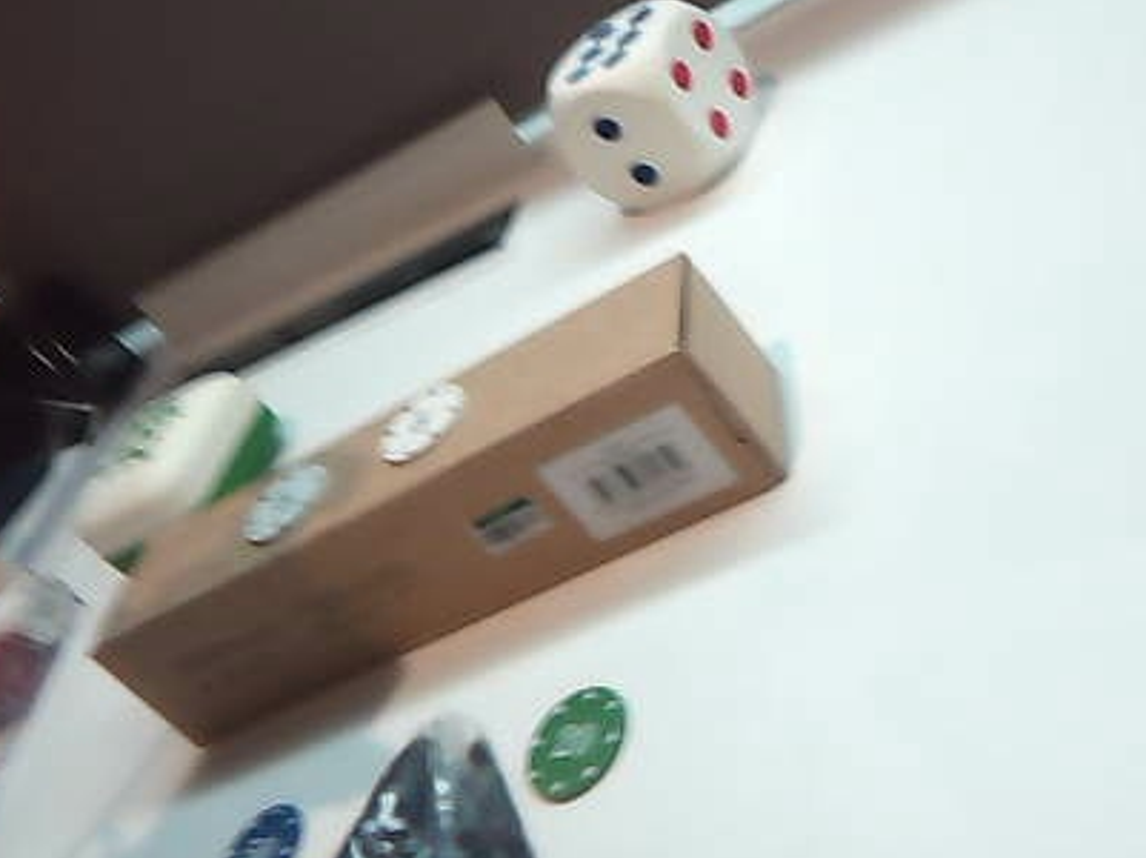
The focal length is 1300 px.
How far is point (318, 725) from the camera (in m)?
0.52
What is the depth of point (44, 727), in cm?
66.9
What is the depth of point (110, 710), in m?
0.64
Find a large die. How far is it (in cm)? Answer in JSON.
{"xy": [647, 107], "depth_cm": 64.4}
